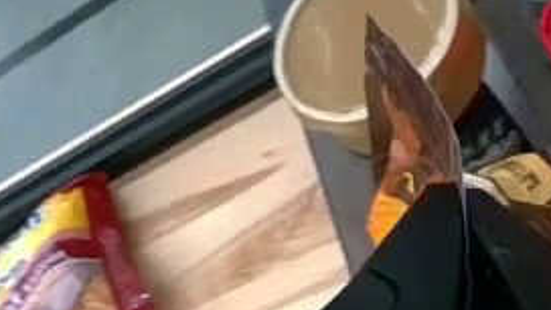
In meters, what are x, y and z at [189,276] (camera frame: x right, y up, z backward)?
(-0.040, -0.060, -0.346)

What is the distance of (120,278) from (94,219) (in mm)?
42

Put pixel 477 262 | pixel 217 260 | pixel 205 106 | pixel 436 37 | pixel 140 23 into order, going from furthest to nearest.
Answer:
pixel 140 23 → pixel 205 106 → pixel 217 260 → pixel 436 37 → pixel 477 262

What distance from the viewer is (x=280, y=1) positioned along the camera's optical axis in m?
0.252

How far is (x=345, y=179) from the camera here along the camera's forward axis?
0.689ft

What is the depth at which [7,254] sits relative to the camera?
364 mm

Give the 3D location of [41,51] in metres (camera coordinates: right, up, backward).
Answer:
(-0.733, 0.337, -2.256)

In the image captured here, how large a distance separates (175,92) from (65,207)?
0.081m

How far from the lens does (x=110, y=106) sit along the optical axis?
6.351ft

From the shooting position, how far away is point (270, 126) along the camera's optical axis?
354mm

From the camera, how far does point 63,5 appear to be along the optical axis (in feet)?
7.567

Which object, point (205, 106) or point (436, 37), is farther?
point (205, 106)

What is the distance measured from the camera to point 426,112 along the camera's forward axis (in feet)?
0.379

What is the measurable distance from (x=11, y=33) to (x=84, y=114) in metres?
0.627

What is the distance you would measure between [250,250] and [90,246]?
0.080 m

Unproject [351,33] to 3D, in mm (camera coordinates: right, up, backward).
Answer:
(22, 36, -191)

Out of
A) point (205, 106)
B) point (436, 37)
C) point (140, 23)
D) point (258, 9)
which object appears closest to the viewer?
point (436, 37)

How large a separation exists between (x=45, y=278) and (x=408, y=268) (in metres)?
0.292

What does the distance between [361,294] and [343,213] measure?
139 millimetres

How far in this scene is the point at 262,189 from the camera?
0.340 meters

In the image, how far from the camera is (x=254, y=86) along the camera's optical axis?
364 mm

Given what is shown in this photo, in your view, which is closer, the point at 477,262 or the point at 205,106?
the point at 477,262
